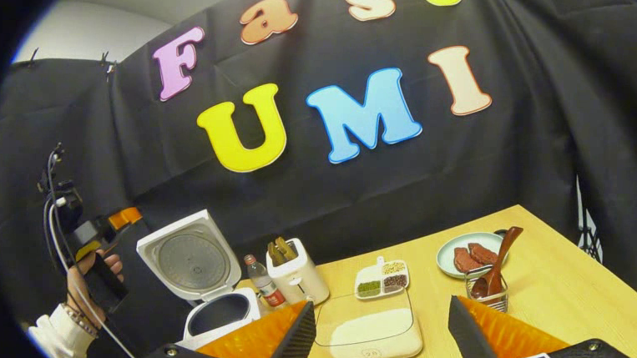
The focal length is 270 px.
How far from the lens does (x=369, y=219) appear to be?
94.9 cm

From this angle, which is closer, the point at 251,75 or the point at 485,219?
the point at 485,219

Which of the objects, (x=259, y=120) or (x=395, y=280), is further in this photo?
(x=259, y=120)

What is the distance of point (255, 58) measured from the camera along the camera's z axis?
2.823ft

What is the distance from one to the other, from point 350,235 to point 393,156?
0.363 m

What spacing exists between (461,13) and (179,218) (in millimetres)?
1439

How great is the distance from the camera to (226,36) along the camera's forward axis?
853 mm

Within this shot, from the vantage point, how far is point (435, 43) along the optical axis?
31.69 inches

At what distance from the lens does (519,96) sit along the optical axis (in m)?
0.748

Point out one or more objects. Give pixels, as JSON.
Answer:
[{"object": "single wire chopstick holder", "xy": [486, 291]}]

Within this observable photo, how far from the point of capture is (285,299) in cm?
68.5

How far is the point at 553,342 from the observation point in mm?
55

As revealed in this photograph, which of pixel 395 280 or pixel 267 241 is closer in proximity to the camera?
pixel 395 280

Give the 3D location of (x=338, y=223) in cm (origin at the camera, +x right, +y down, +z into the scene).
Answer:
(7.0, 18.1, 96.0)

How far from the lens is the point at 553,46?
0.540 metres

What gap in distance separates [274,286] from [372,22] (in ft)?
3.405

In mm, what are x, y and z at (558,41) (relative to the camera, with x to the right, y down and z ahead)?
(759, -571, 510)

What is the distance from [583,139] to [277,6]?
1.237 meters
